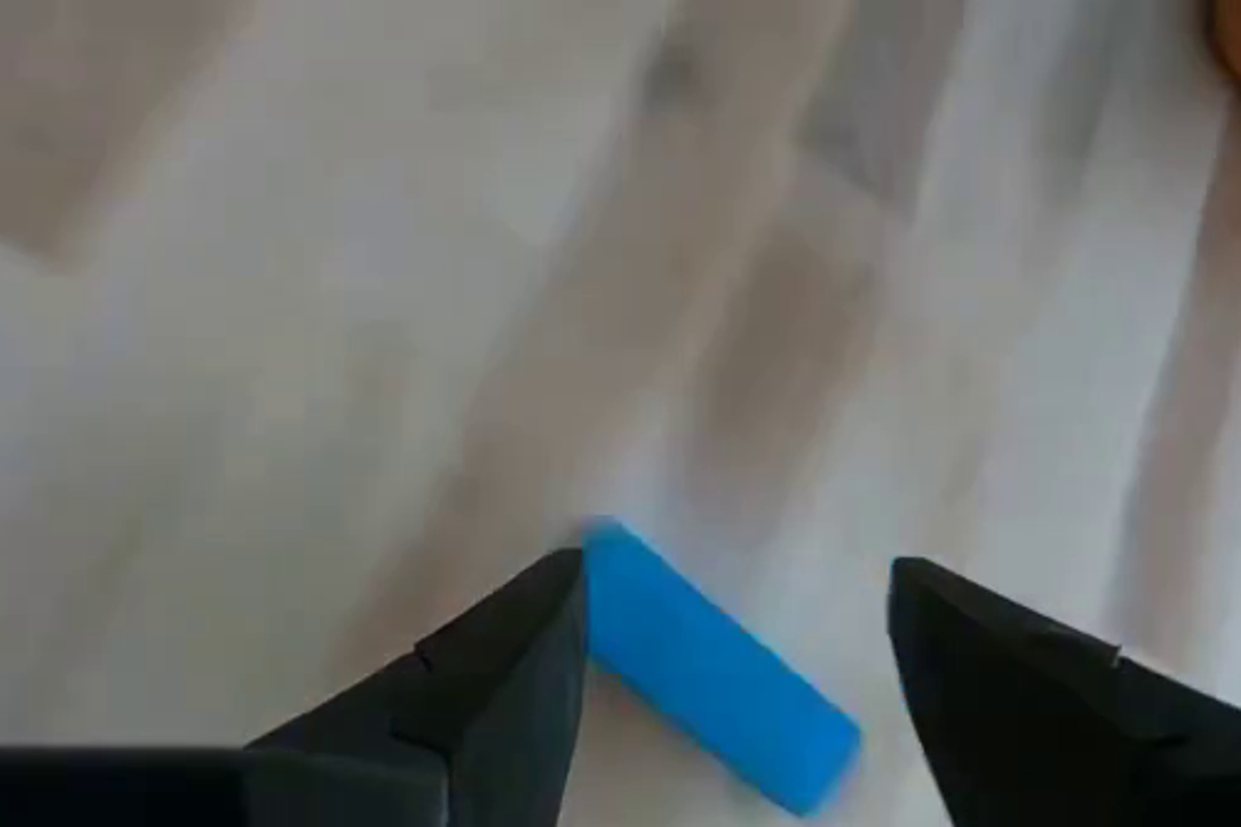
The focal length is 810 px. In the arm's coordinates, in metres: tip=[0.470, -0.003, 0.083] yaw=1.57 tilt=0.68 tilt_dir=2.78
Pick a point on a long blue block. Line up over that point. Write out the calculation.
Long blue block: pixel (712, 669)
Going straight down, the gripper lands at: (633, 620)
Offset right in the image ≈ 0.018 m
Offset up in the image ≈ -0.010 m
Image right, in the arm's axes = (cos(yaw), sin(yaw)) = (cos(1.57), sin(1.57)) = (0.001, 1.000)
Image up, in the arm's axes = (-sin(yaw), cos(yaw)) = (-1.000, 0.001)
Move = offset right * image right + offset up * image up = 0.018 * (0.001, 1.000) + (-0.010) * (-1.000, 0.001) = (0.010, 0.018) m
Goal = tip + move = (0.470, -0.003) + (0.010, 0.018) = (0.480, 0.015) m
Distance to move = sqrt(0.010^2 + 0.018^2) = 0.021 m
Lined up to begin with (within 0.02 m)? 0.021 >= 0.02, so no
